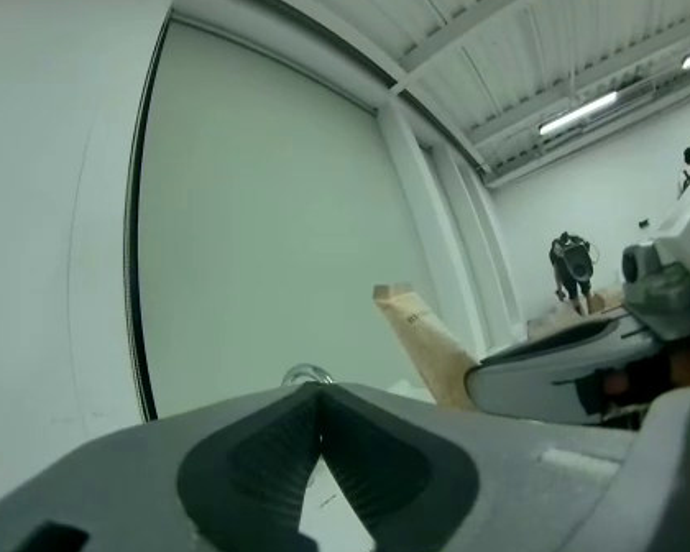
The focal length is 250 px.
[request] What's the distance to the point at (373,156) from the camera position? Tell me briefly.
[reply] The camera sees the point at (373,156) at a depth of 144.6 cm.
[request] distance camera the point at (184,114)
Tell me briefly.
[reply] The distance from the camera to the point at (184,114) is 62.5 cm.
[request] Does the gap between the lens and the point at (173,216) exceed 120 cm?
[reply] No.
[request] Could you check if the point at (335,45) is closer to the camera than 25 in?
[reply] No.
